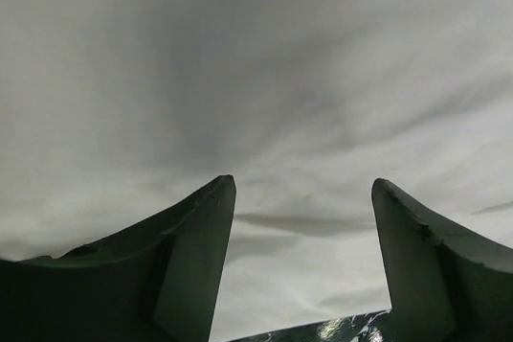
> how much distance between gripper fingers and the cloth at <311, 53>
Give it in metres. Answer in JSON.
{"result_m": 0.054}
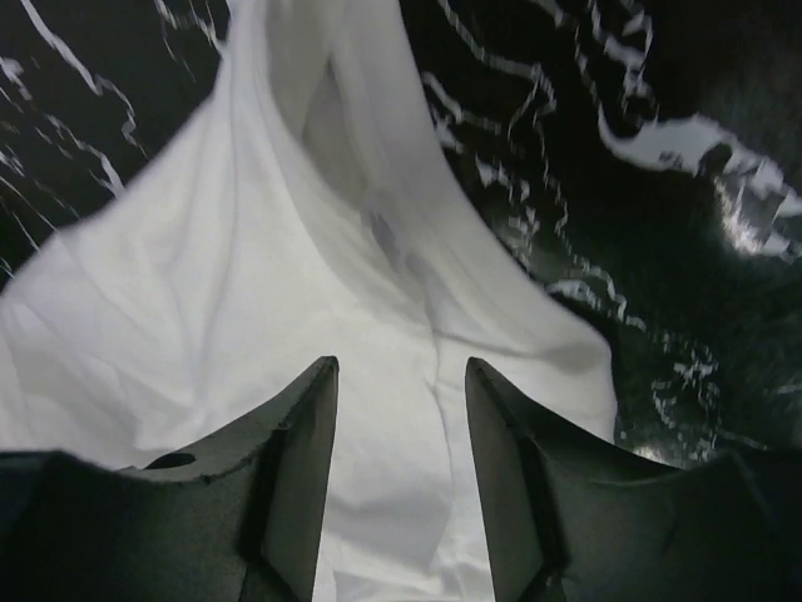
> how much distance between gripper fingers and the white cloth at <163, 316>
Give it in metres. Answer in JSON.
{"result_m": 0.175}
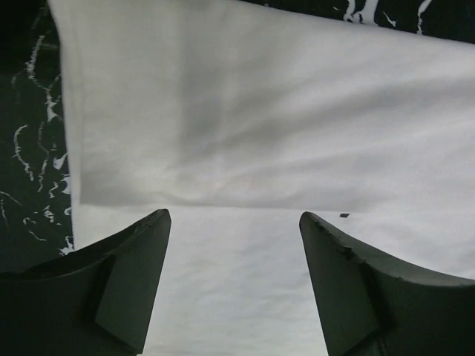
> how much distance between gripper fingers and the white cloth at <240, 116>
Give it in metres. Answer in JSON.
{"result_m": 0.078}
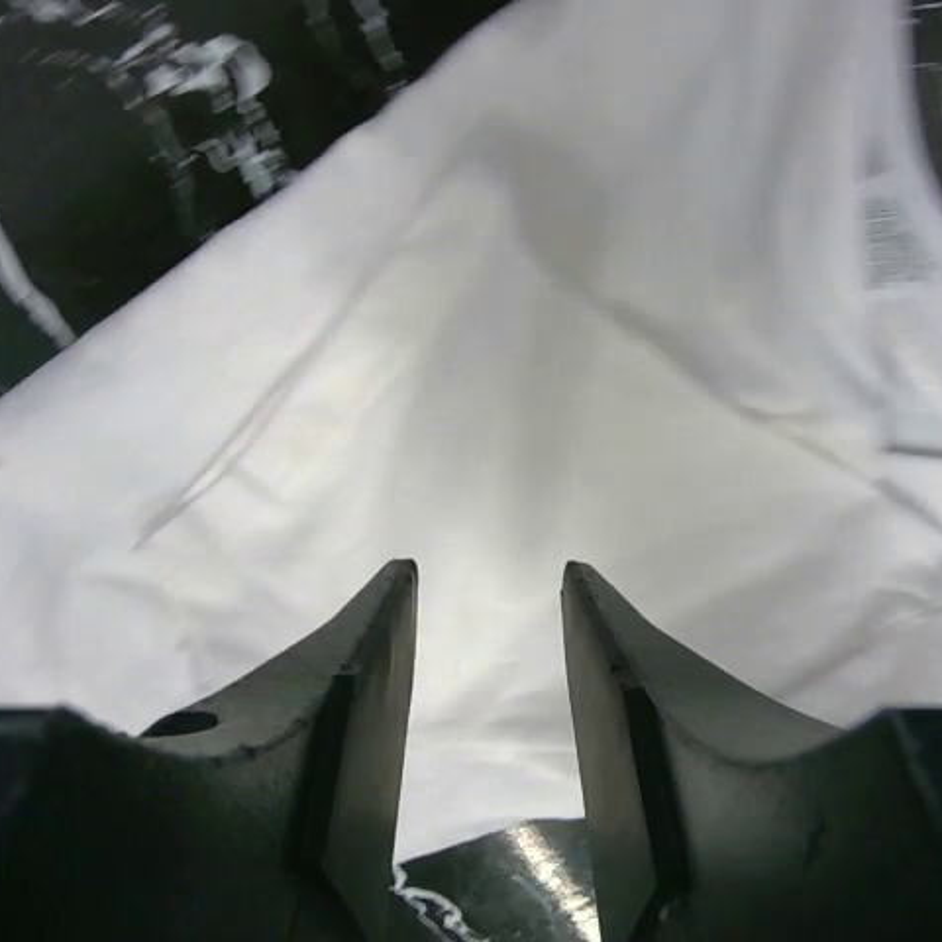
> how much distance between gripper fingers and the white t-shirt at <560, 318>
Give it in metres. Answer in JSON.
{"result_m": 0.085}
